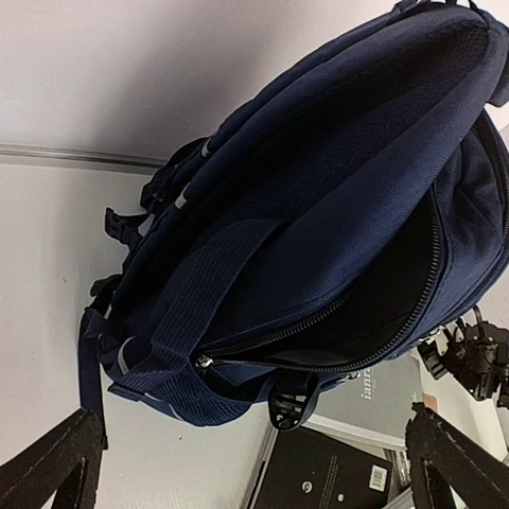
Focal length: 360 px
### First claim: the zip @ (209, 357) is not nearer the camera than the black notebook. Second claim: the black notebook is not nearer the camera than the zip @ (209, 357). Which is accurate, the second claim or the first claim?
the second claim

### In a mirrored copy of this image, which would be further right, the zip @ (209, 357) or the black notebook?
the zip

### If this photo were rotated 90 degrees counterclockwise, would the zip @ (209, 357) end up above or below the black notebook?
below

